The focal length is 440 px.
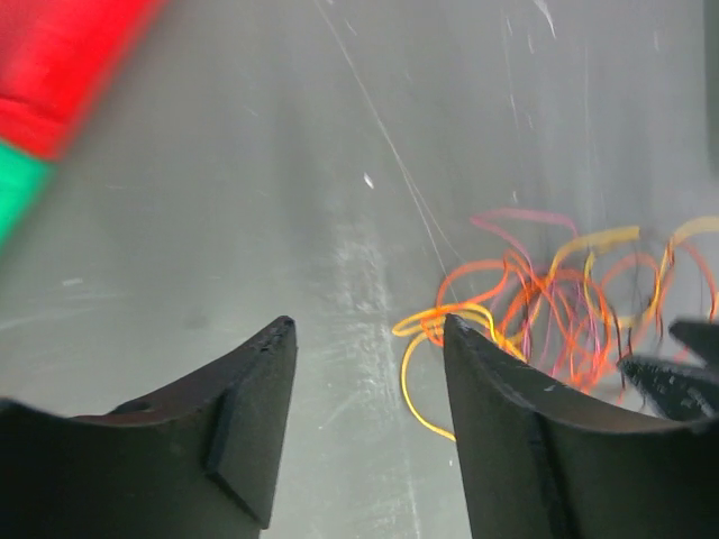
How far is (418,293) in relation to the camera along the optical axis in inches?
11.46

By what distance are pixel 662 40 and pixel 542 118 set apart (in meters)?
0.140

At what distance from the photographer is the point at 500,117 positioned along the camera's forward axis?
299 mm

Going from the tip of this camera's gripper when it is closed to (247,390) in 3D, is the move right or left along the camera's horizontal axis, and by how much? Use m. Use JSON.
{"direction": "left", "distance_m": 0.026}

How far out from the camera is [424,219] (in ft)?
0.937

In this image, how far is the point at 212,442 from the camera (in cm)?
7.3

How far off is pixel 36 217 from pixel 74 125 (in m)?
0.051

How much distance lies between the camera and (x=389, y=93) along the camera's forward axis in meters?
0.266

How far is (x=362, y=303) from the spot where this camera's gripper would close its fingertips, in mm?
127

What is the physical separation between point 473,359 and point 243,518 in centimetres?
6.0

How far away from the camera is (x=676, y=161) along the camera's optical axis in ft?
1.225

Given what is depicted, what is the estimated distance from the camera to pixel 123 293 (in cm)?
22.4

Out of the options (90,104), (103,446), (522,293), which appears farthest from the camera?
(522,293)

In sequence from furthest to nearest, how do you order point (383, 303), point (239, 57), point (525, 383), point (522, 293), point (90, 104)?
point (522, 293) → point (383, 303) → point (239, 57) → point (90, 104) → point (525, 383)

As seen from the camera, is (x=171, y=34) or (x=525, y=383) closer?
(x=525, y=383)

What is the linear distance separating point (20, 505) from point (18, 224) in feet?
0.707

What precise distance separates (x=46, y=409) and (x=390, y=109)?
0.812 feet

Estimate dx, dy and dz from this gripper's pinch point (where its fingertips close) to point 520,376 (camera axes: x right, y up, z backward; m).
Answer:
(0.031, -0.003, 0.058)

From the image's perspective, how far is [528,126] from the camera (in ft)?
1.012

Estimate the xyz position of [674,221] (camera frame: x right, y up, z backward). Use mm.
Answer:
(272, 43, -382)

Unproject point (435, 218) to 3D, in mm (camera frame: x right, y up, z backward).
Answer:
(46, 34, -289)

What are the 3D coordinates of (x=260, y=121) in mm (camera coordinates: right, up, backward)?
(-57, 81, -239)

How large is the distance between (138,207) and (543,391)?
0.211 meters

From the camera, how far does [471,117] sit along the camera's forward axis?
29.0 cm

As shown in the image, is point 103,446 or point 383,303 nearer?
point 103,446

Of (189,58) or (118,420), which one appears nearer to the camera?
(118,420)

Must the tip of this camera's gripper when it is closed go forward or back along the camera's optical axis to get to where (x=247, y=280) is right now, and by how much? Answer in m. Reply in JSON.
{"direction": "forward", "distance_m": 0.098}
